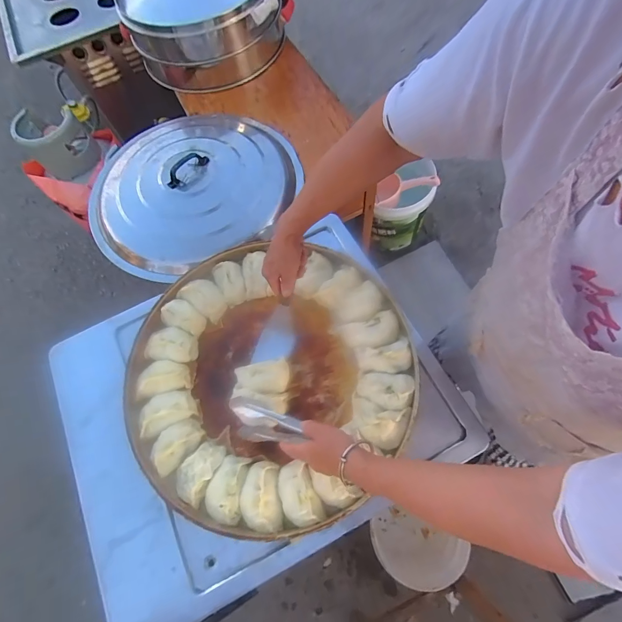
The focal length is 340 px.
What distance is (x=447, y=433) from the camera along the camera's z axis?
0.657 meters

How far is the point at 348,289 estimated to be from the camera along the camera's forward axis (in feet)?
2.272

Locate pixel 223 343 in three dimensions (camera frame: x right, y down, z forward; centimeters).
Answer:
(-18.7, 7.0, 72.8)

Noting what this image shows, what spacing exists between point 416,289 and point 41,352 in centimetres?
185.7

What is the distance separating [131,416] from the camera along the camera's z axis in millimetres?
634

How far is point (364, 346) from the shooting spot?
0.663 m

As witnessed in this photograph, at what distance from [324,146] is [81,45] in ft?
3.676

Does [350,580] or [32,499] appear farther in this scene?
[32,499]

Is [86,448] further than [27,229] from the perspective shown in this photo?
No

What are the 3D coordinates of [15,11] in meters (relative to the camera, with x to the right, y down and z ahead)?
(-1.193, -1.210, 1.380)

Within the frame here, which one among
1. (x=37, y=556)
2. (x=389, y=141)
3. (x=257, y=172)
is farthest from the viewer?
(x=37, y=556)

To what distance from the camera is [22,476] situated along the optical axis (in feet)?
4.846

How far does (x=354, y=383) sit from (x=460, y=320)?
30.2 centimetres

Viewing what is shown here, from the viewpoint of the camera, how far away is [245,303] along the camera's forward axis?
2.448 feet

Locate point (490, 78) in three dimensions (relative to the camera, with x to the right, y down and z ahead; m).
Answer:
(0.139, -0.180, 0.264)

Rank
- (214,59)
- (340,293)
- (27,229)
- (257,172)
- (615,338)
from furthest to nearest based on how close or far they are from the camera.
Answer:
(27,229)
(214,59)
(257,172)
(340,293)
(615,338)

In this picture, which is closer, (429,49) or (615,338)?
(615,338)

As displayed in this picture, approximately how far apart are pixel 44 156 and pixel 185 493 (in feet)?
3.970

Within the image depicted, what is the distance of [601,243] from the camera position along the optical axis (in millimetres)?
229

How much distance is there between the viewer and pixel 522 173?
31.7 cm

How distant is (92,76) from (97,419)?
151.5cm

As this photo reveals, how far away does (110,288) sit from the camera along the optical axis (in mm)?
1630

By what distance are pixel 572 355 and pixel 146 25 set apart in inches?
52.27
